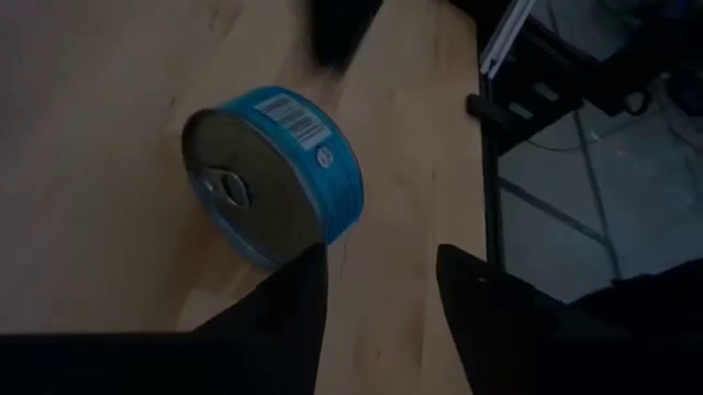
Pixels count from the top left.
the surface at (x=255, y=187) to the surface at (x=352, y=185) dist: 1.6 inches
the surface at (x=345, y=309) depth from viewpoint: 8.1 inches
depth to the surface at (x=352, y=185): 5.4 inches
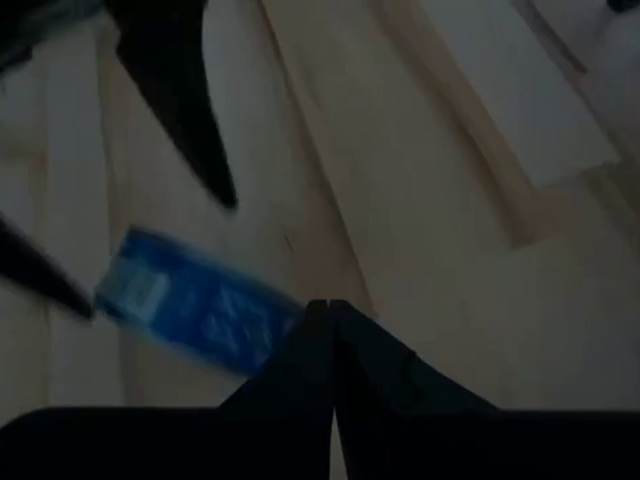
the surface at (x=68, y=47) to the surface at (x=510, y=248) dist: 14.5 inches
the surface at (x=38, y=219) depth from viewpoint: 11.0 inches
depth to the surface at (x=264, y=58): 11.5 inches
